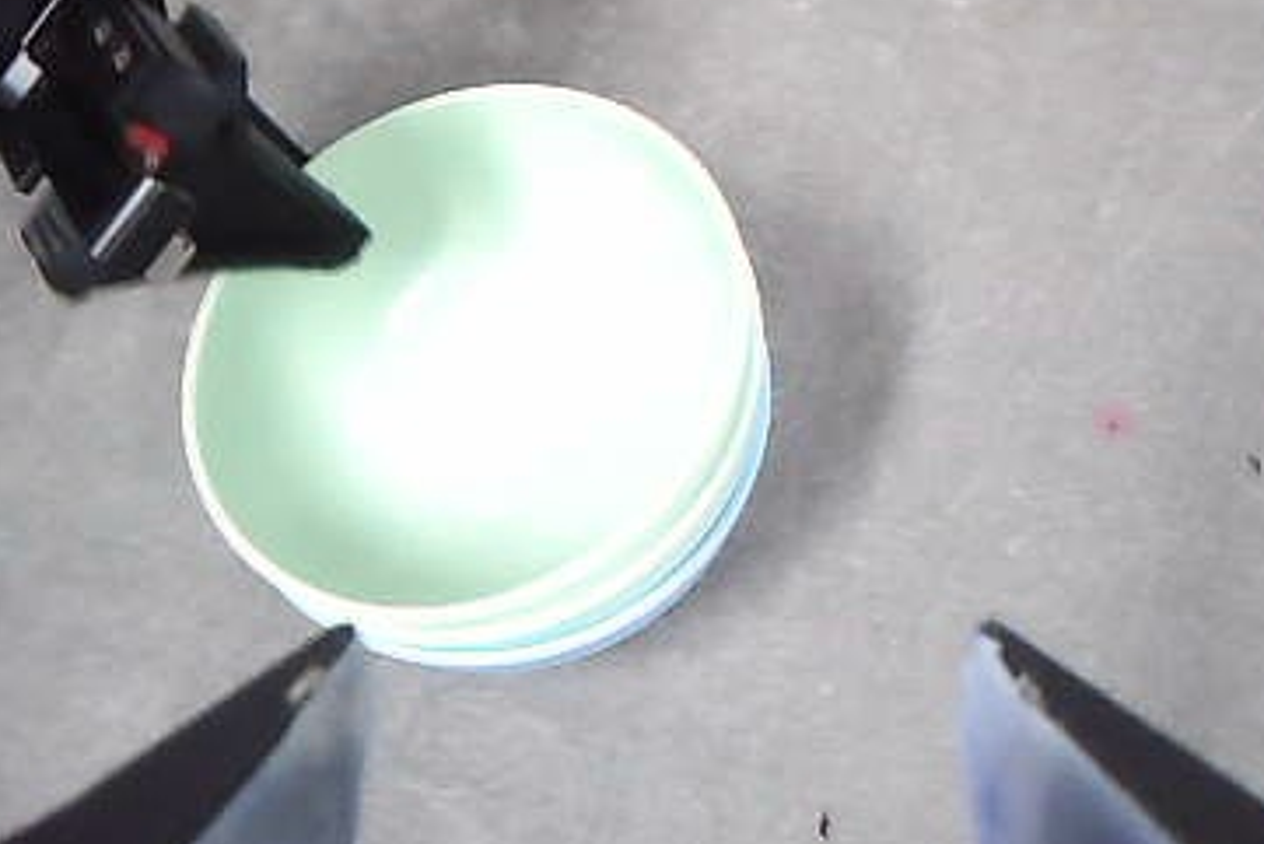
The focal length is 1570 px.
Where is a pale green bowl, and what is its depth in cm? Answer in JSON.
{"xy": [453, 425], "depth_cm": 40.7}
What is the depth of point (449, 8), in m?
0.509
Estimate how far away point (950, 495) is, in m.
0.415
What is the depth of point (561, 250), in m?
0.409
